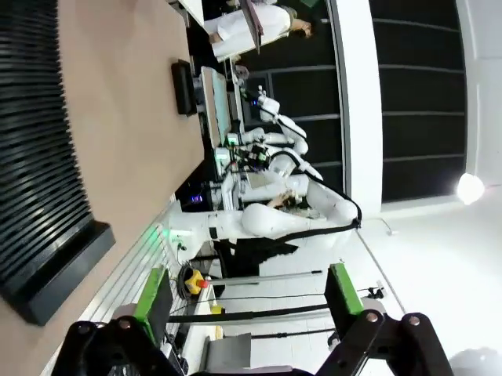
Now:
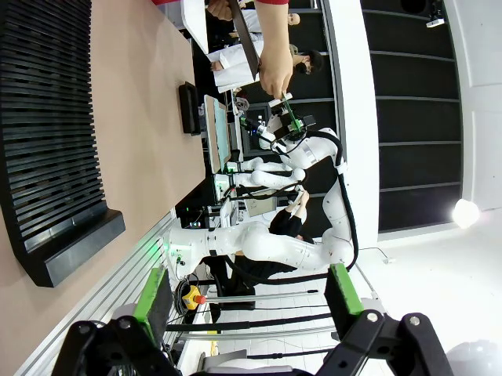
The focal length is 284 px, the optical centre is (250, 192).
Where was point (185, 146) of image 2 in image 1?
[180, 128]
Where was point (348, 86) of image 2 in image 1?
[350, 54]
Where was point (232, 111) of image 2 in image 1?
[231, 80]
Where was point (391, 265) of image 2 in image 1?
[394, 237]
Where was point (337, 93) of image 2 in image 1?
[339, 61]
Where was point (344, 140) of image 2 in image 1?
[347, 109]
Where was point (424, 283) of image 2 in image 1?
[427, 255]
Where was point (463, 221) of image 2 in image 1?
[467, 196]
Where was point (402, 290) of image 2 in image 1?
[405, 261]
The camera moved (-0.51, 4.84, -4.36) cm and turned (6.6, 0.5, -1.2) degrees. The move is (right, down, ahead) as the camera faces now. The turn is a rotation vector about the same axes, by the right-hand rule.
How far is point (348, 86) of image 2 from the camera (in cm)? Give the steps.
In image 1: (350, 54)
Lens distortion: too large to triangulate
Depth by eye ≈ 448.3 cm
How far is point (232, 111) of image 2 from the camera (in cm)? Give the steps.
In image 1: (231, 80)
Lens distortion: too large to triangulate
Depth by eye ≈ 431.3 cm
